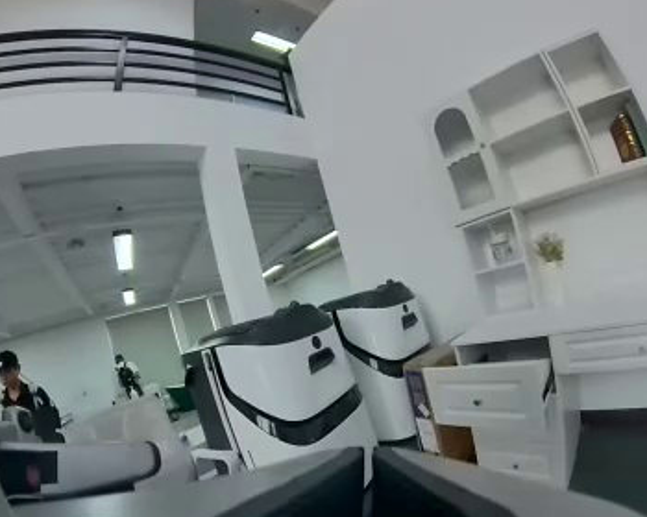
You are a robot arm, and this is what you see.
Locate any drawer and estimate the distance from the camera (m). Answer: (494, 392), 0.66 metres
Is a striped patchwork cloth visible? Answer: No.
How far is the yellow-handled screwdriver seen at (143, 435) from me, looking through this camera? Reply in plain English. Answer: I can't tell, because I don't see any yellow-handled screwdriver.
